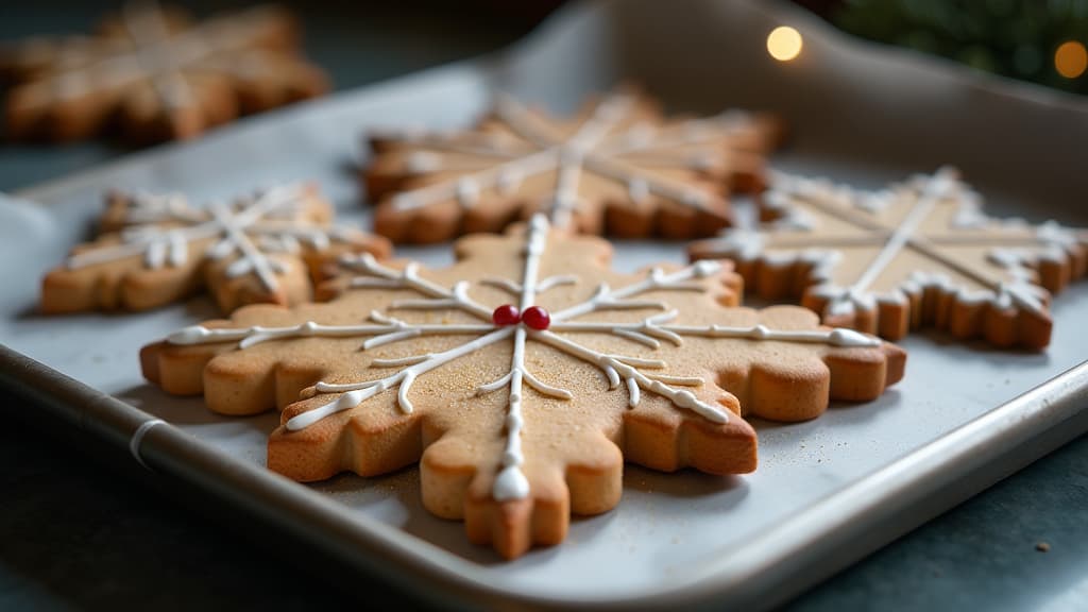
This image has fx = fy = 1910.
From end to end, how long is the baked sugar cookie at (x=522, y=379)? Roughly is fine. Reply in plain English.
Answer: Best guess, 112 millimeters.
Straight-line distance, the icing center star at (x=522, y=335) to the white icing line at (x=517, y=372)? Roughly is fine. Reply in plain English.
Answer: It's about 13 millimeters.
The baked sugar cookie at (x=522, y=379) is how far from the camera? Roughly is fine. Reply in plain English.
Answer: I'd say 279 millimeters.
